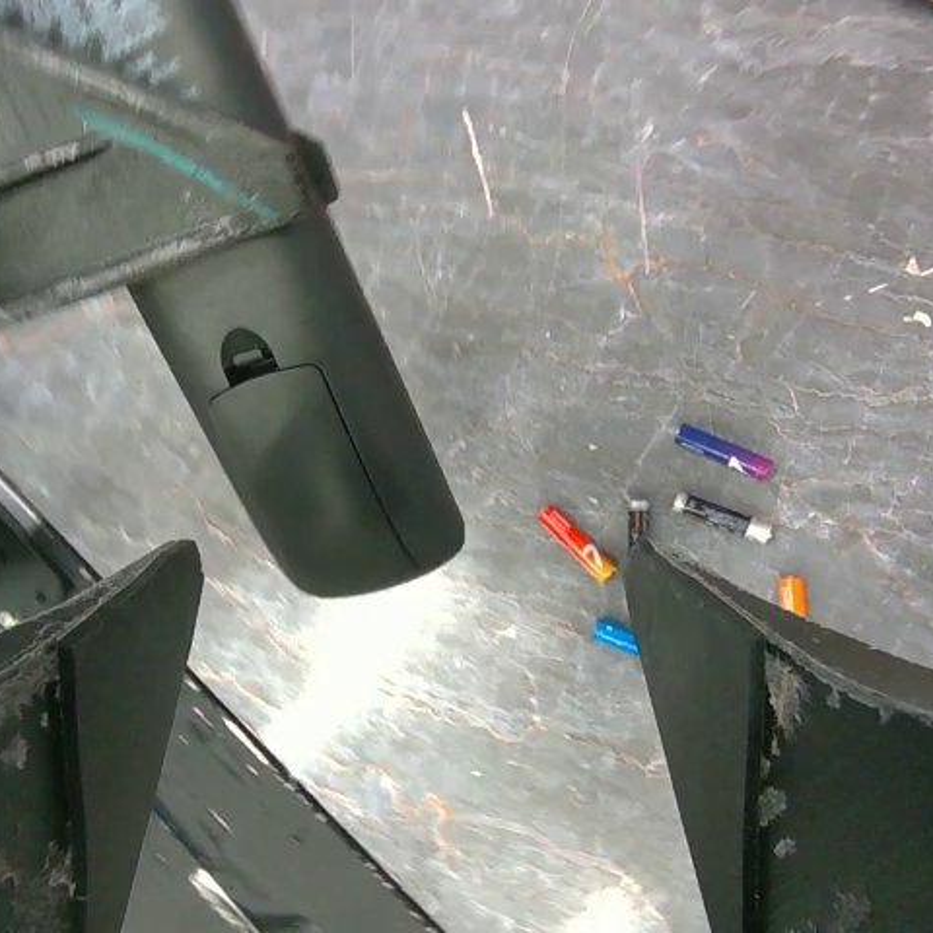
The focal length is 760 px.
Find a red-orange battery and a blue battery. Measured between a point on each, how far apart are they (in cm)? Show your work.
Red-orange battery: pixel (572, 539), depth ≈ 35.1 cm
Blue battery: pixel (611, 632), depth ≈ 33.9 cm
Offset in the image plane ≈ 4.3 cm
Depth offset = 35.1 − 33.9 = 1.2 cm
Straight-line distance = √(offset in the image plane² + depth offset²) = √(4.3² + 1.2²) = 4.5 cm
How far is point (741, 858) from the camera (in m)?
0.100
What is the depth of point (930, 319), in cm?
33.6
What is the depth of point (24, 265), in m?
0.143
